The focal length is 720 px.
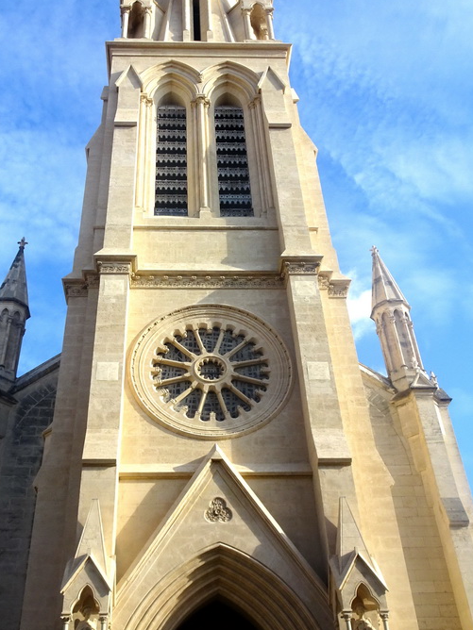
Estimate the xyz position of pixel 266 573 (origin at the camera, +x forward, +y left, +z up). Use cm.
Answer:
(1226, -51, -439)

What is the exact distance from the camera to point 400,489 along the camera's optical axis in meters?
16.9

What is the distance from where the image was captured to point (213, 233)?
59.8 ft

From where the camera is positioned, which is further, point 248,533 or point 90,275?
point 90,275

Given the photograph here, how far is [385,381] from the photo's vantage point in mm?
18858

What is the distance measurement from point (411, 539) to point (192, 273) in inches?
304

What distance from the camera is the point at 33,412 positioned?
58.0ft

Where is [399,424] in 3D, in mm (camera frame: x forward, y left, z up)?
(18067, -4013, -2712)

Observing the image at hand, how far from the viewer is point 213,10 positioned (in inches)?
1007

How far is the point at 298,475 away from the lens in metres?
13.9

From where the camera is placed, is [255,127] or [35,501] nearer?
[35,501]

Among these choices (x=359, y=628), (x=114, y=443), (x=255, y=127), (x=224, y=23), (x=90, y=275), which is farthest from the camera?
(x=224, y=23)

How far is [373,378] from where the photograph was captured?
1892 cm

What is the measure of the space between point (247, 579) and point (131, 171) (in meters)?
10.7

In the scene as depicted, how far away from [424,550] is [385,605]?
5129 millimetres

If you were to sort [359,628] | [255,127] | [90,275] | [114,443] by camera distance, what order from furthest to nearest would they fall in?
[255,127] → [90,275] → [114,443] → [359,628]

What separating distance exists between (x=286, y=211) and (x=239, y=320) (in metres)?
3.31

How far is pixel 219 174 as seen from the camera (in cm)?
2011

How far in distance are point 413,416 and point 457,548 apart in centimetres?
341

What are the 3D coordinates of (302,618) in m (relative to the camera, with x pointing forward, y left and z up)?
(11.91, -1.08, -4.98)

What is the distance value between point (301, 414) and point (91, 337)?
16.0ft

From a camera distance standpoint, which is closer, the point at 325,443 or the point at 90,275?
the point at 325,443

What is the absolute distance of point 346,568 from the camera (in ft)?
37.8
